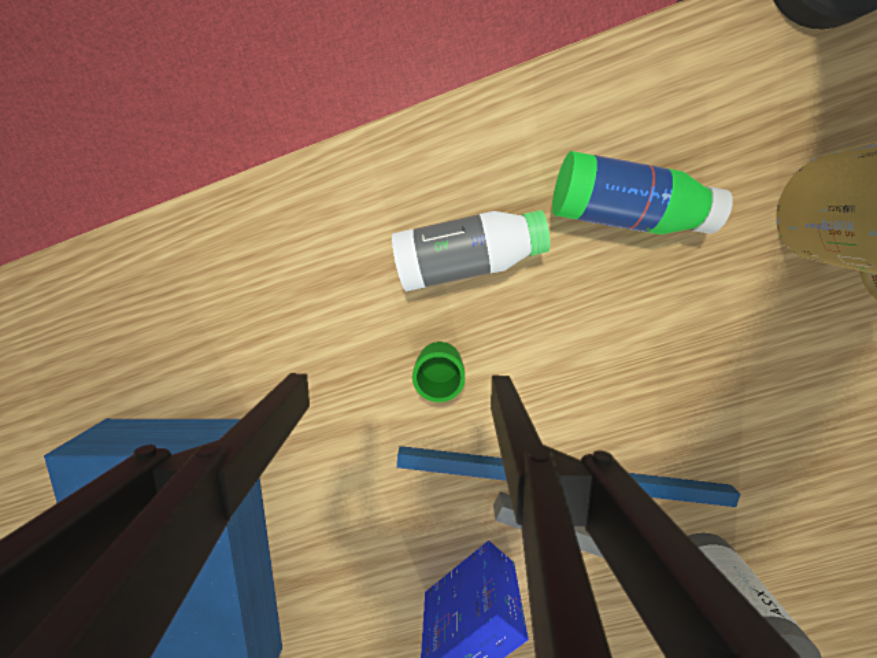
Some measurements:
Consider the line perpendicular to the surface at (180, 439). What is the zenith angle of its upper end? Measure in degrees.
90
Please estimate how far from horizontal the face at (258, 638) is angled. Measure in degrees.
90
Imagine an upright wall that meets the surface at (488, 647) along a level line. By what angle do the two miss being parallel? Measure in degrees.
90
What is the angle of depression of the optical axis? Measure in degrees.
75
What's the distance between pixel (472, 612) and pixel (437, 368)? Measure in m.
0.199
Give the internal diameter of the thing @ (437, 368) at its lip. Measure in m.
0.033
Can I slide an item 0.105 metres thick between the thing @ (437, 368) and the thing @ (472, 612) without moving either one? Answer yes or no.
Yes
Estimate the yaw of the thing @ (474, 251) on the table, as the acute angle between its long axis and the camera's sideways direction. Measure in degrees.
12
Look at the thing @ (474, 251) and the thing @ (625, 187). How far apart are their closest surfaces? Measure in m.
0.009
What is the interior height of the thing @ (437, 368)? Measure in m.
0.028
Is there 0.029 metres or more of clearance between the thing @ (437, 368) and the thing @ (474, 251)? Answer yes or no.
Yes
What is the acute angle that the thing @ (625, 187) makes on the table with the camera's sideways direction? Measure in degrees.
10
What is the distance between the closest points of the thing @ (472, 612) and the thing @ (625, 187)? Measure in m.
0.293
